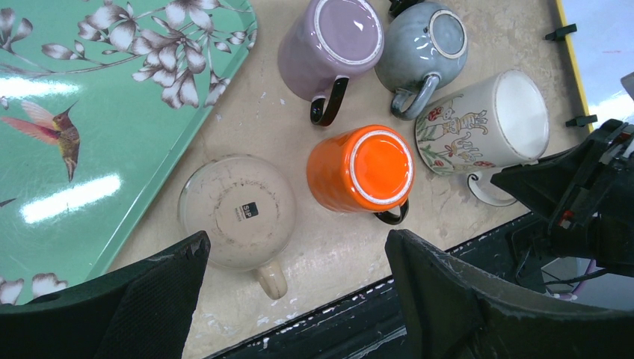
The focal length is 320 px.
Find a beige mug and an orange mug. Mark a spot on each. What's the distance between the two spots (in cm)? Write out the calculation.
Beige mug: pixel (238, 212), depth ~ 24.3 cm
Orange mug: pixel (362, 168), depth ~ 29.4 cm
Difference in the image plane ~ 10.7 cm
Depth difference = 29.4 - 24.3 = 5.1 cm
Total distance = sqrt(difference in the image plane**2 + depth difference**2) = sqrt(10.7**2 + 5.1**2) = 11.9 cm
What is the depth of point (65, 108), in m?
0.27
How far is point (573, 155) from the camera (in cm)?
30.3
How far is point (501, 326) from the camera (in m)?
0.07
